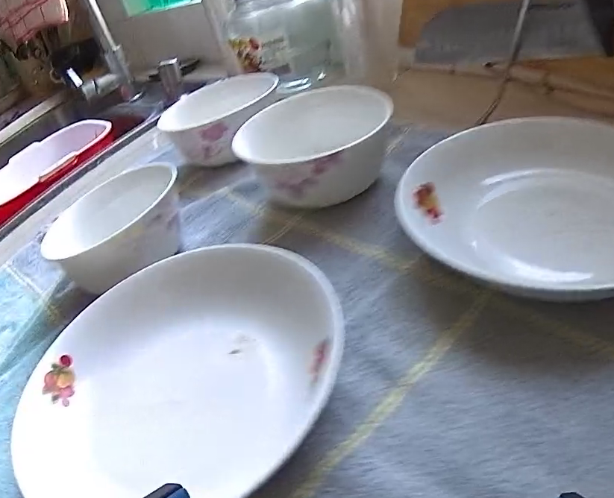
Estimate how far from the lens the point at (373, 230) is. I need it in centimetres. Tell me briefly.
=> The point at (373, 230) lies at roughly 34.9 centimetres from the camera.
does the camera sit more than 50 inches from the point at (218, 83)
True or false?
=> false
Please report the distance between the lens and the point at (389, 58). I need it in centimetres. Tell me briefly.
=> From where the picture was taken, the point at (389, 58) is about 53.5 centimetres away.
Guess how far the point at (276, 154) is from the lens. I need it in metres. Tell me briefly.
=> The point at (276, 154) sits 0.409 metres from the camera.
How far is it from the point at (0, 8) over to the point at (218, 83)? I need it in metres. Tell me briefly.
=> Between the point at (0, 8) and the point at (218, 83), the distance is 0.519 metres.
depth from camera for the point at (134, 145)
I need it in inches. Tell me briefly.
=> The camera is separated from the point at (134, 145) by 25.0 inches.
